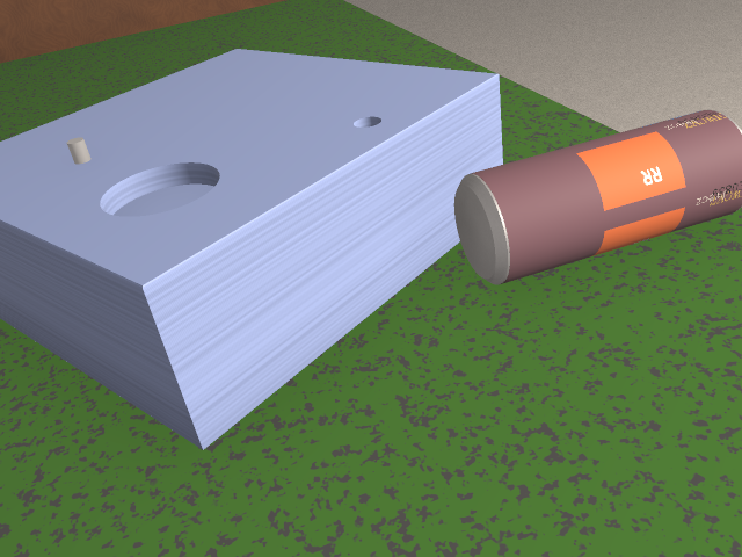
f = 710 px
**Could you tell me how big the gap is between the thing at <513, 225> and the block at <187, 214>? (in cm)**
0.8 centimetres.

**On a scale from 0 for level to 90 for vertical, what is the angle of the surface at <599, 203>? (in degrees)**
66 degrees.

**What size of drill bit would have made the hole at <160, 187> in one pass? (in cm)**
5.1 centimetres.

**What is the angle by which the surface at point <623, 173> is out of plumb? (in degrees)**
46 degrees.

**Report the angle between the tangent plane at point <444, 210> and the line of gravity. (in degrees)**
0 degrees.

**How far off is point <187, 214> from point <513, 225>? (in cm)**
13.5 centimetres.

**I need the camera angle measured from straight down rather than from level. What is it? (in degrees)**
58 degrees.

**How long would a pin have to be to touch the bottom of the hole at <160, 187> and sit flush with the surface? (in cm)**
1.1 centimetres.

